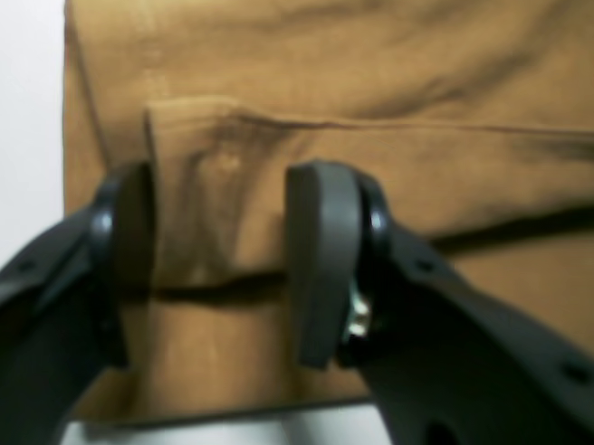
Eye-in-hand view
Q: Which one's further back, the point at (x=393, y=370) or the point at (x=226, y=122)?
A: point at (x=226, y=122)
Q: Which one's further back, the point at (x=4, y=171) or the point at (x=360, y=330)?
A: point at (x=4, y=171)
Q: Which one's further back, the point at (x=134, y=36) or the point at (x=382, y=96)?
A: point at (x=382, y=96)
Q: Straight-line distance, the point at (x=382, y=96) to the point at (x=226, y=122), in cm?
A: 5.3
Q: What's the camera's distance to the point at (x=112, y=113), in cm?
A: 12.8
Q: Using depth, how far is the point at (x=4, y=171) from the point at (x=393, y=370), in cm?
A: 13.2
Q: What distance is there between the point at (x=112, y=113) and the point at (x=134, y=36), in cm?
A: 2.1
